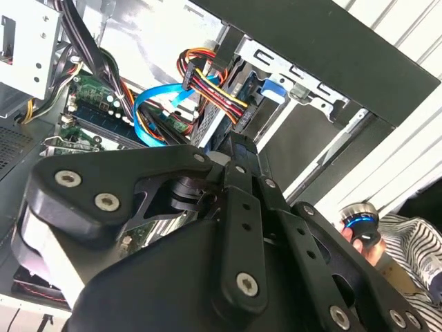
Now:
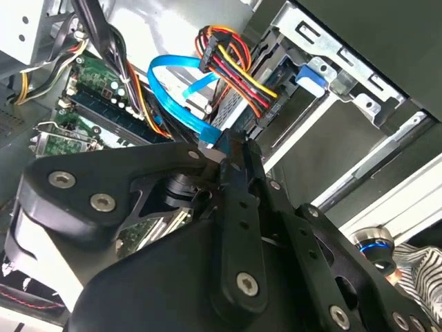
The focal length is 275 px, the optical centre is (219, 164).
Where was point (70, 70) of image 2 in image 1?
[69, 88]
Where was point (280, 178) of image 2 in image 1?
[265, 169]
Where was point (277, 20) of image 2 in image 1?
[238, 50]
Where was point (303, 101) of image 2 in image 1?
[270, 107]
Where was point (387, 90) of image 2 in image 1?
[334, 95]
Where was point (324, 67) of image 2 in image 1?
[283, 80]
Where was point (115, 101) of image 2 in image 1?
[112, 112]
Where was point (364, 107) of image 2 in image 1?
[320, 107]
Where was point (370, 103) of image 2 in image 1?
[324, 104]
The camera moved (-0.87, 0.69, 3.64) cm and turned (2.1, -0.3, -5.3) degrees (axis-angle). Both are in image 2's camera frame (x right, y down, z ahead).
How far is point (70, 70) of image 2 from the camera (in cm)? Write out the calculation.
Same point in image 1: (69, 88)
Lens distortion: small
Without the rotation = (69, 88) rotated by (-2.1, 0.3, 5.3) degrees = (79, 86)
Disparity in y = 86 − 70 = 16 px
Pixels from centre = 86 − 164 = -78 px
Depth = (focal length × move down − pixels from centre × move ahead) ÷ disparity = (275 × 0.69 − (-78) × 3.64) ÷ 16 = (189.75 − (-283.92)) ÷ 16 = 473.67 ÷ 16 = 29.6 cm
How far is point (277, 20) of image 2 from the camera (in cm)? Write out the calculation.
Same point in image 1: (238, 50)
Lens distortion: small
Without the rotation = (238, 50) rotated by (-2.1, 0.3, 5.3) degrees = (249, 64)
Disparity in y = 64 − 20 = 44 px
Pixels from centre = 64 − 164 = -100 px
Depth = (focal length × move down − pixels from centre × move ahead) ÷ disparity = (275 × 0.69 − (-100) × 3.64) ÷ 44 = (189.75 − (-364)) ÷ 44 = 553.75 ÷ 44 = 12.6 cm
